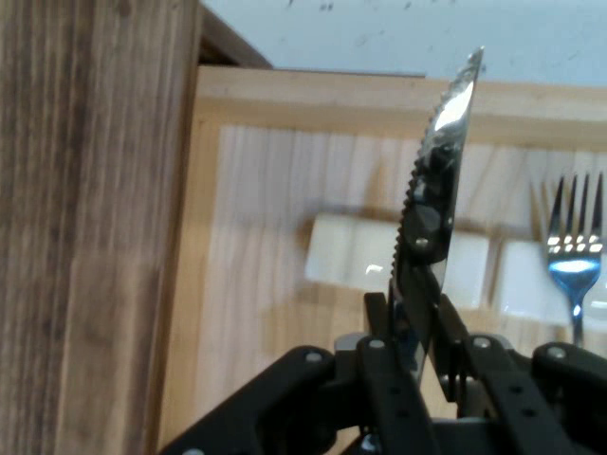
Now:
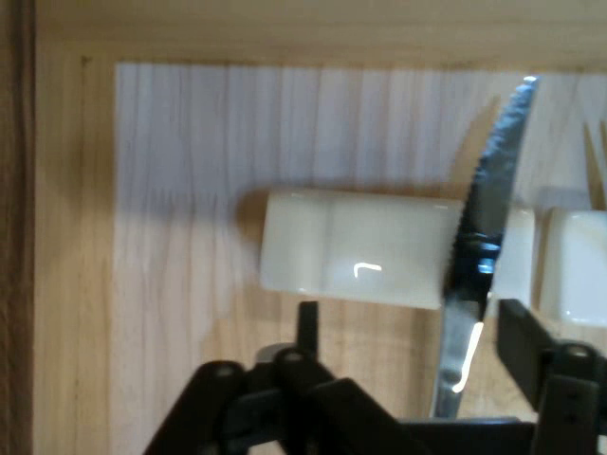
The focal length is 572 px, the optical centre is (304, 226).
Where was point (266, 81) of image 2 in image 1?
[318, 142]
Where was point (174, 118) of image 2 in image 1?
[256, 163]
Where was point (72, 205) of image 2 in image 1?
[185, 217]
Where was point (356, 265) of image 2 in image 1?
[368, 267]
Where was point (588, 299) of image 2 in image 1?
[521, 299]
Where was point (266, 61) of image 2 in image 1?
[319, 129]
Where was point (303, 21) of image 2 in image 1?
[340, 115]
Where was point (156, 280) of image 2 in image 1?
[236, 271]
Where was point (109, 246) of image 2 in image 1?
[206, 246]
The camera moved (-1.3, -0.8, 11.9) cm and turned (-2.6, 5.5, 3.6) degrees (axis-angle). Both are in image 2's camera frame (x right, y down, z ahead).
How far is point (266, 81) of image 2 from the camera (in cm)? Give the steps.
Same point in image 1: (318, 142)
Lens distortion: small
Without the rotation = (318, 142) rotated by (2.6, -5.5, -3.6) degrees = (257, 116)
Disparity in y = 116 − 81 = 35 px
Pixels from centre = 116 − 226 = -110 px
Depth = (focal length × move down − pixels from centre × move ahead) ÷ disparity = (572 × (-0.8) − (-110) × 11.9) ÷ 35 = (-457.6 − (-1309)) ÷ 35 = 851.4 ÷ 35 = 24.3 cm
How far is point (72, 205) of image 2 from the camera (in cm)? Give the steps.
Same point in image 1: (185, 217)
Lens distortion: small
Without the rotation = (185, 217) rotated by (2.6, -5.5, -3.6) degrees = (125, 200)
Disparity in x = 125 − 72 = 53 px
Pixels from centre = 125 − 304 = -179 px
Depth = (focal length × move right − pixels from centre × move ahead) ÷ disparity = (572 × (-1.3) − (-179) × 11.9) ÷ 53 = (-743.6 − (-2130.1)) ÷ 53 = 1386.5 ÷ 53 = 26.2 cm
